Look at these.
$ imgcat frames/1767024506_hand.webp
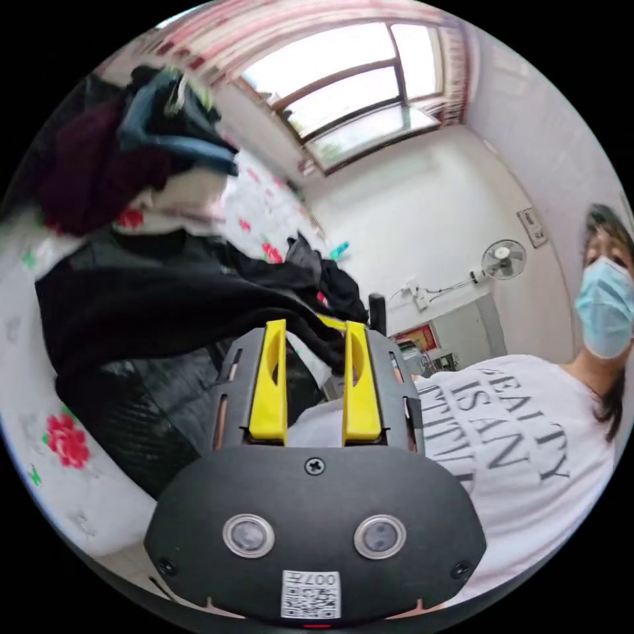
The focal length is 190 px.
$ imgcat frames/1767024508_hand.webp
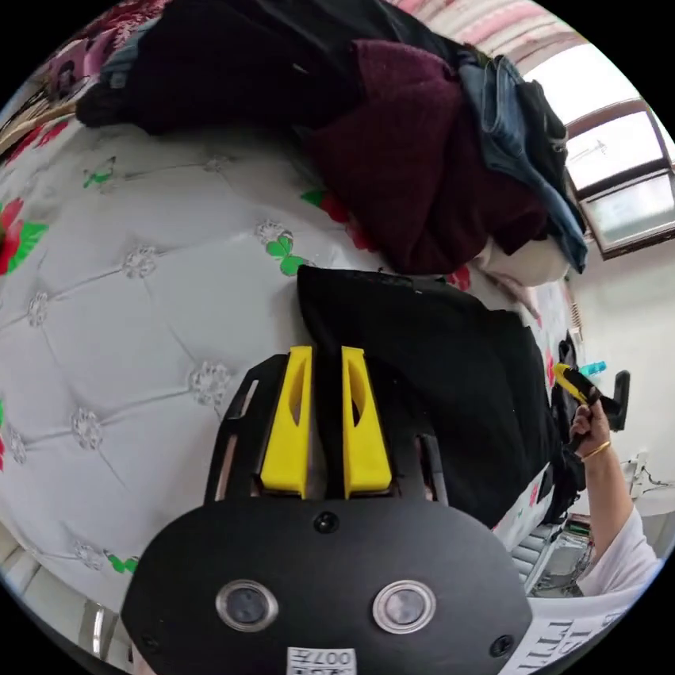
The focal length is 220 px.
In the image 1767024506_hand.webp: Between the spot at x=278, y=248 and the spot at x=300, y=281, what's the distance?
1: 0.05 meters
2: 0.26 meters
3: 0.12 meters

2

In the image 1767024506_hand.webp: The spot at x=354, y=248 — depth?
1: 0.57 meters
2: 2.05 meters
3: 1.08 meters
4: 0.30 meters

2

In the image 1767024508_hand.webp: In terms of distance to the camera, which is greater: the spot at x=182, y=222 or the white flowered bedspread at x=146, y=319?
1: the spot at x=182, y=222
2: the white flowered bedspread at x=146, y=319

1

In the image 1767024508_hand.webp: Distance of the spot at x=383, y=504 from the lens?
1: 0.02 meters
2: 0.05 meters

2

